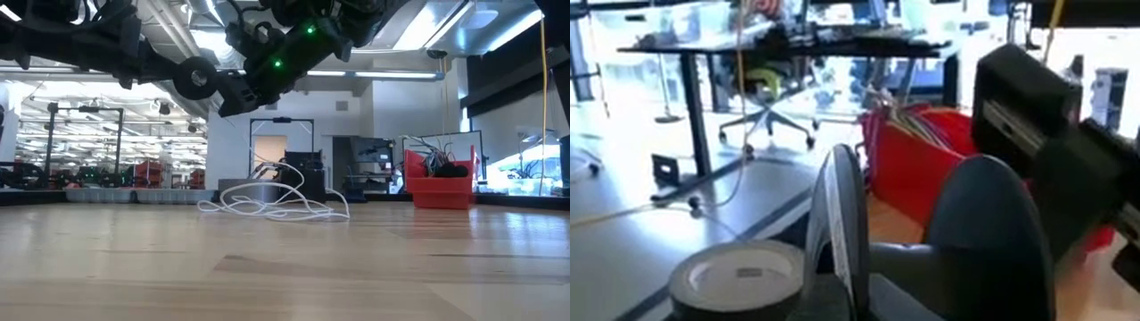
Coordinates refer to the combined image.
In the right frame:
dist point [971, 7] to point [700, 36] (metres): 1.25
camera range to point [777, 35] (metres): 2.68
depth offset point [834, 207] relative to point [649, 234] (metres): -2.47
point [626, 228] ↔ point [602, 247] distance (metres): 0.21
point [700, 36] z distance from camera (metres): 2.71
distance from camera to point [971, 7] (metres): 2.73
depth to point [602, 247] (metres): 2.46
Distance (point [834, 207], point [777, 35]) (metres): 2.65
